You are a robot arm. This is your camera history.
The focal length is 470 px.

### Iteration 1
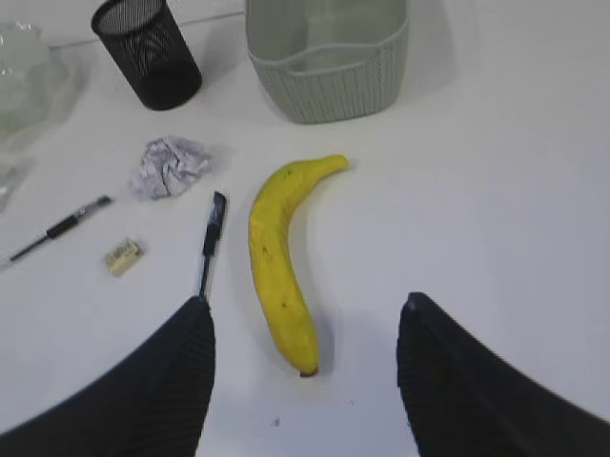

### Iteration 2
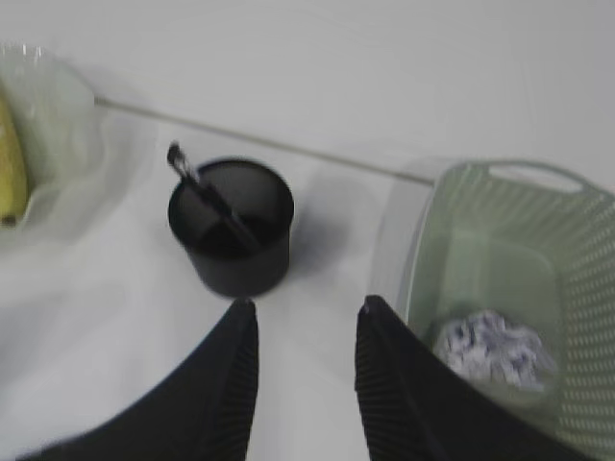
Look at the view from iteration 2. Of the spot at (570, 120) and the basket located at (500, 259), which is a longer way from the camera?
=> the spot at (570, 120)
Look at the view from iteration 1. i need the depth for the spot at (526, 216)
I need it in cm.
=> roughly 37.8 centimetres
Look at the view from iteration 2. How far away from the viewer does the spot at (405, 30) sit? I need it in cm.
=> roughly 53.5 centimetres
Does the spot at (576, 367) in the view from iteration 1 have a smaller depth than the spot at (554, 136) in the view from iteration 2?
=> yes
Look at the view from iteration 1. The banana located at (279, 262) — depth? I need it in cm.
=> roughly 36.5 centimetres
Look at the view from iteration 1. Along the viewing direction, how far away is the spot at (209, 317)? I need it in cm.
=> roughly 11.3 centimetres
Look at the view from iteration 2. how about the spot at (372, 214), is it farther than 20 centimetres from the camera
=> yes
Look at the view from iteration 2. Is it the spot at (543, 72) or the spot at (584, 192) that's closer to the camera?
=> the spot at (584, 192)
